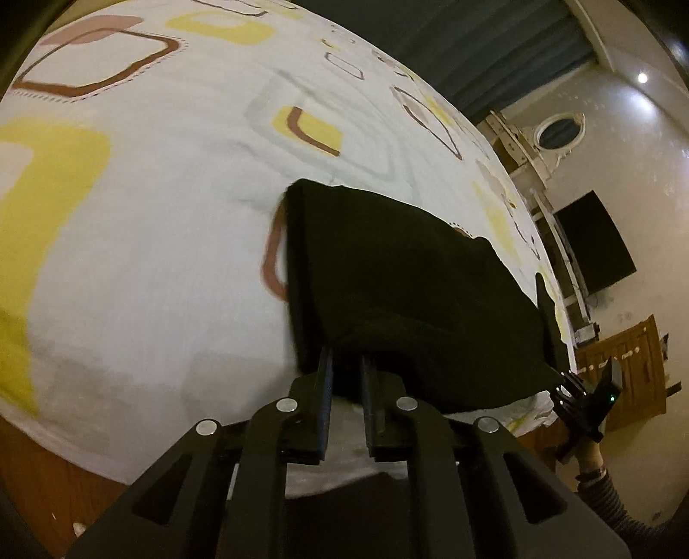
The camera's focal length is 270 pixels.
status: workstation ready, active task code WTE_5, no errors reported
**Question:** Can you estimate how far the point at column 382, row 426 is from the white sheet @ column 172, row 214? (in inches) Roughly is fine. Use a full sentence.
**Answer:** The distance of the white sheet @ column 172, row 214 from the point at column 382, row 426 is about 6 in.

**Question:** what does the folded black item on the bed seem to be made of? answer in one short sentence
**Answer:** it seems to be made of soft fabric.

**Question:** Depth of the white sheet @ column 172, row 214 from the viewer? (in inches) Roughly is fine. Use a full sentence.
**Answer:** From the viewpoint of this photo, the white sheet @ column 172, row 214 is 5 in away.

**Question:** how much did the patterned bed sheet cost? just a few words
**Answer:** can't tell from the photo

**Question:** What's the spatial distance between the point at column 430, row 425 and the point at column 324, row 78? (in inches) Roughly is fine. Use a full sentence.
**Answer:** Taking depth into account, the point at column 430, row 425 and the point at column 324, row 78 are 19 in apart.

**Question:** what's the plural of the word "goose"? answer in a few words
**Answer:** it's "geese"

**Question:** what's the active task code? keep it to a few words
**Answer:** it's WTE_5

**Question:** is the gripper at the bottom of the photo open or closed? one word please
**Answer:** open

